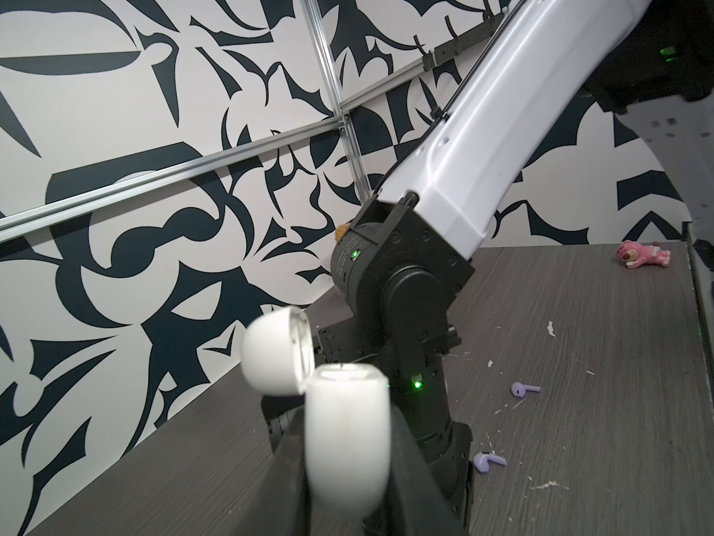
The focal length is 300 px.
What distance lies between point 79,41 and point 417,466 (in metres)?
0.778

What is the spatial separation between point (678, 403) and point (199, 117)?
2.869ft

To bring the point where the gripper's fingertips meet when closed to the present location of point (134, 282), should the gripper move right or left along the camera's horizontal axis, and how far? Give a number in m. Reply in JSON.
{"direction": "left", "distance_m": 0.433}

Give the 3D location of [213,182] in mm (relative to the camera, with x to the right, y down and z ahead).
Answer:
(-334, -186, 674)

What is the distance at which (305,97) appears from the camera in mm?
853

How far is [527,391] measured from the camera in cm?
39.2

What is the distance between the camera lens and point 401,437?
0.075 m

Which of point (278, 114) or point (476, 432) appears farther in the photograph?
point (278, 114)

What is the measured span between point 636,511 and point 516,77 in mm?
337

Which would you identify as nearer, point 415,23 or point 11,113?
point 11,113

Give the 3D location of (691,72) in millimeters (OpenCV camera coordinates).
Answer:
(219, -120, 200)

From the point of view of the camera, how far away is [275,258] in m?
0.797

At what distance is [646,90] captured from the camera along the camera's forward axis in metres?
0.228

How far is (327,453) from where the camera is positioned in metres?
0.067

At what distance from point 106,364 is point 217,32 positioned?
2.305 ft

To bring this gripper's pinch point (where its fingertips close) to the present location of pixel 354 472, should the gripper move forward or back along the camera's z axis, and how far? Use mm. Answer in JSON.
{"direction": "back", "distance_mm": 30}

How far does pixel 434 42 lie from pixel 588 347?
67.2 centimetres

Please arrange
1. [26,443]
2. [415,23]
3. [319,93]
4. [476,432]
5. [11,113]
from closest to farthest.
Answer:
[476,432] → [11,113] → [26,443] → [415,23] → [319,93]

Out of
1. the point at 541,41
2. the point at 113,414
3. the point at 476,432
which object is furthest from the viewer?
the point at 113,414

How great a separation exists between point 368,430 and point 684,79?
0.299 meters

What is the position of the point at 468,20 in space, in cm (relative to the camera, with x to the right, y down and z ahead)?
(24.1, -50.2, 64.0)

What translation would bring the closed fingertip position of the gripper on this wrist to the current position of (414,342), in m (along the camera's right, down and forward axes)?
(0.036, -0.010, 0.068)

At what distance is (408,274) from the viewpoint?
0.500 ft

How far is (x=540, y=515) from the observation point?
283mm

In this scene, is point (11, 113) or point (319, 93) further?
point (319, 93)

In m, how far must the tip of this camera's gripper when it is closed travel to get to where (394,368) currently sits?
0.083

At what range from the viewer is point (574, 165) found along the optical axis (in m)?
0.644
